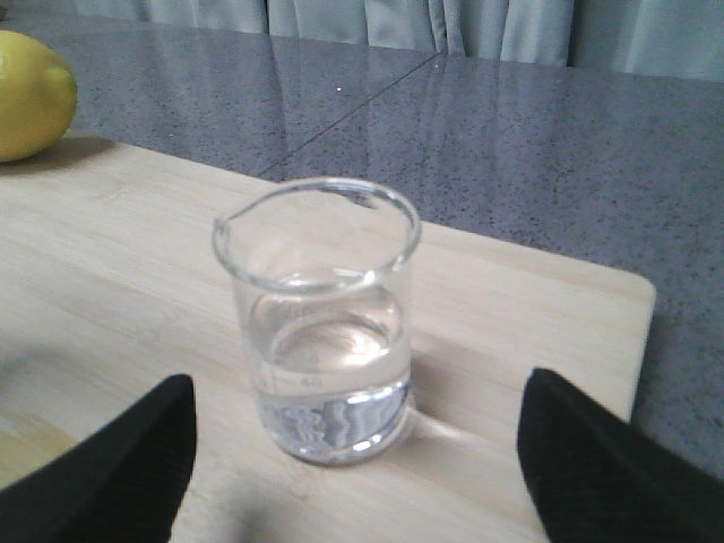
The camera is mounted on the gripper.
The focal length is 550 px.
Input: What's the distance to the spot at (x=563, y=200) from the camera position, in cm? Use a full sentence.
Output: The spot at (x=563, y=200) has a depth from the camera of 29.3cm.
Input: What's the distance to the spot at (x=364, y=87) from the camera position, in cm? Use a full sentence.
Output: The spot at (x=364, y=87) has a depth from the camera of 46.4cm.
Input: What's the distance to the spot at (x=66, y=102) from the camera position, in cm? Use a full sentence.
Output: The spot at (x=66, y=102) has a depth from the camera of 29.4cm.
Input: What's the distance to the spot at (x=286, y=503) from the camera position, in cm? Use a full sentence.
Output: The spot at (x=286, y=503) has a depth from the camera of 13.4cm.
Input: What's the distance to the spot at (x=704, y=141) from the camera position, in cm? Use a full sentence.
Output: The spot at (x=704, y=141) has a depth from the camera of 35.1cm.
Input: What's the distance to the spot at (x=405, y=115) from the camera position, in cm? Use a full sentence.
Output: The spot at (x=405, y=115) has a depth from the camera of 40.6cm.
